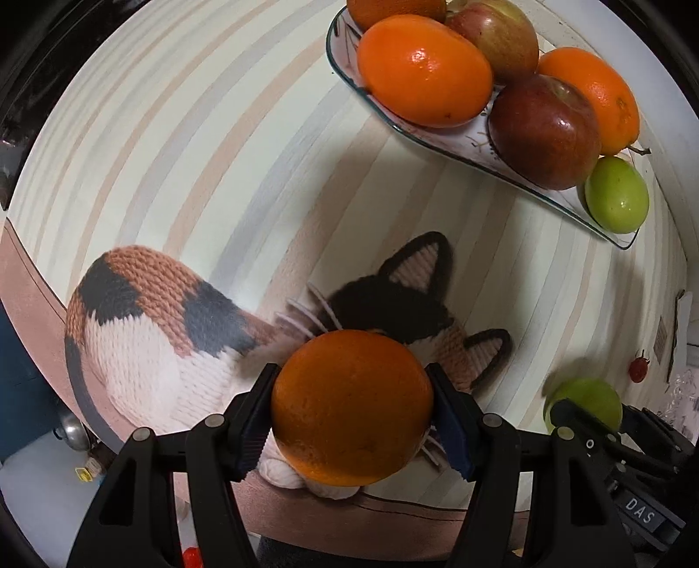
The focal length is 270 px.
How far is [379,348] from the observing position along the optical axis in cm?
8.8

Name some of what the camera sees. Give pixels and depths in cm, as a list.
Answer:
- orange (351, 408): 7.6 cm
- dark red apple (544, 130): 7.5 cm
- striped tablecloth (196, 174): 11.7 cm

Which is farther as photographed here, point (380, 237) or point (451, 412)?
point (380, 237)

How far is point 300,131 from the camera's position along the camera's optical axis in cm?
12.1

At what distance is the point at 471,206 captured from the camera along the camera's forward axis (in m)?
0.13

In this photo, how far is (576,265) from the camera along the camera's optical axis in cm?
13.9

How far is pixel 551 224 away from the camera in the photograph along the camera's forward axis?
0.14 metres

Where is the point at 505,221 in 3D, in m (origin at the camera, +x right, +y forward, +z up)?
(0.089, 0.132, 0.043)

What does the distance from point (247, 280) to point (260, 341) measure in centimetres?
3.0

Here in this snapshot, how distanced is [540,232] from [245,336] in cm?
18.1

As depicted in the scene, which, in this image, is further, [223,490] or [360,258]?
[360,258]

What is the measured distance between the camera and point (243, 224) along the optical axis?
121mm

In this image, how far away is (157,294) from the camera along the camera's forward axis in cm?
11.8

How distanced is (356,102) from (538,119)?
0.10m

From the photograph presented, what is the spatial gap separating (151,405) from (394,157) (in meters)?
0.20

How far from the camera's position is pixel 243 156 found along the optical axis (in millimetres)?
119

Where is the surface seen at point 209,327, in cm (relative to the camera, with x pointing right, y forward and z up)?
(-7.1, 12.1, -1.6)

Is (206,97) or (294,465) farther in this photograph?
(206,97)
